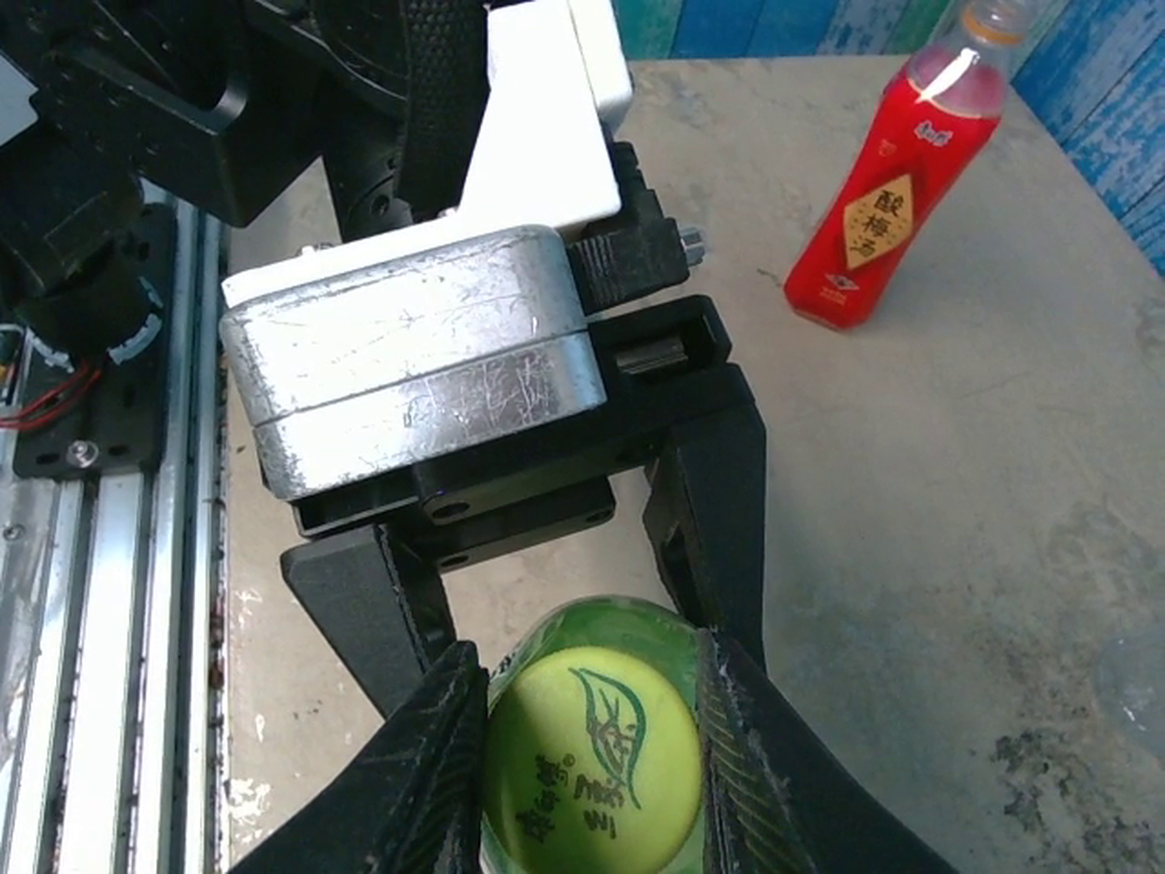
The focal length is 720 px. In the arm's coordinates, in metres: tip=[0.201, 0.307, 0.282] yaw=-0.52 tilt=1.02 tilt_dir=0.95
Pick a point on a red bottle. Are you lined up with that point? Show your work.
Red bottle: at (892, 190)
Spot straight below the gripper: (593, 676)
Error right in the image ≈ 0.194 m
Error up in the image ≈ 0.299 m
Image right, in the arm's axes = (cos(yaw), sin(yaw)) = (cos(-0.52), sin(-0.52)) = (0.868, -0.497)
Image up, in the arm's axes = (-sin(yaw), cos(yaw)) = (0.497, 0.868)
Move = error right × image right + error up × image up = 0.194 × (0.868, -0.497) + 0.299 × (0.497, 0.868) = (0.317, 0.163) m
New position = tip + move = (0.201, 0.307) + (0.317, 0.163) = (0.518, 0.470) m
Length of the move = √(0.317² + 0.163²) = 0.356 m
Lined up (within 0.02 m)? 0.356 ≥ 0.02, so no
